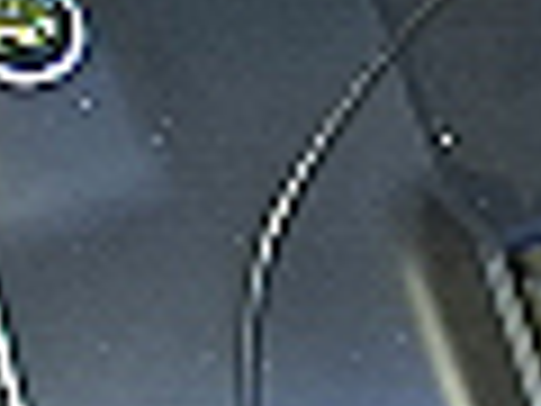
The surface at column 500, row 230 has a depth from the camera of 17.2 inches.
The scene depth at the surface at column 238, row 212 is 16.4 inches.
A straight line from the surface at column 58, row 193 to the surface at column 103, row 275 would be 1.8 inches long.
The camera is separated from the surface at column 58, row 193 by 16.4 inches.
Seen from the camera, the surface at column 329, row 166 lies at a depth of 16.7 inches.
From the viewpoint of this photo, the surface at column 13, row 221 is 16.3 inches away.
